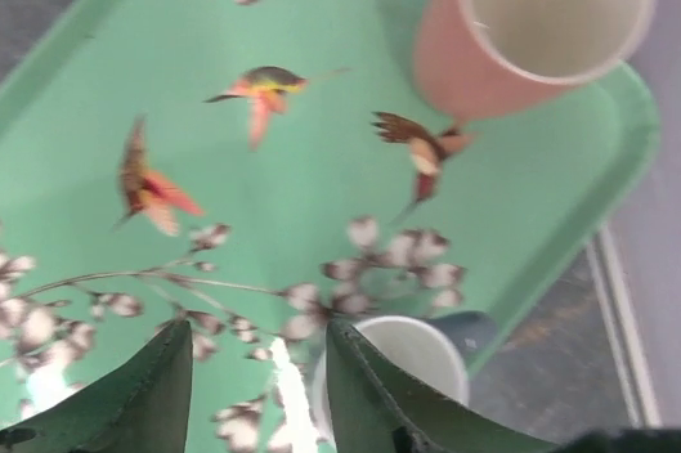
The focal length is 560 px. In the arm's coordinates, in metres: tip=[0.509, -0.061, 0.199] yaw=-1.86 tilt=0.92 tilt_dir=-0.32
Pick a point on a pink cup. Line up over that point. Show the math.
Pink cup: pixel (528, 27)
Where the gripper would land: (250, 305)
Offset right in the image ≈ 0.147 m
Offset up in the image ≈ 0.148 m
Image right, in the arm's axes = (cos(yaw), sin(yaw)) = (cos(-1.86), sin(-1.86)) = (-0.285, -0.958)
Image up, in the arm's axes = (-sin(yaw), cos(yaw)) = (0.958, -0.285)
Move = offset right × image right + offset up × image up = 0.147 × (-0.285, -0.958) + 0.148 × (0.958, -0.285) = (0.100, -0.183) m
New position = tip + move = (0.509, -0.061) + (0.100, -0.183) = (0.609, -0.244) m
Length of the move = √(0.100² + (-0.183)²) = 0.209 m
Lined up before the move (within 0.02 m)? 0.209 ≥ 0.02, so no
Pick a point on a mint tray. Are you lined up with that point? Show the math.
Mint tray: pixel (4, 137)
Where the gripper would land: (250, 305)
Offset right in the image ≈ -0.143 m
Offset up in the image ≈ 0.098 m
Image right, in the arm's axes = (cos(yaw), sin(yaw)) = (cos(-1.86), sin(-1.86)) = (-0.285, -0.958)
Image up, in the arm's axes = (-sin(yaw), cos(yaw)) = (0.958, -0.285)
Move = offset right × image right + offset up × image up = -0.143 × (-0.285, -0.958) + 0.098 × (0.958, -0.285) = (0.135, 0.109) m
New position = tip + move = (0.509, -0.061) + (0.135, 0.109) = (0.644, 0.048) m
Length of the move = √(0.135² + 0.109²) = 0.174 m
Lined up (within 0.02 m)? 0.174 ≥ 0.02, so no
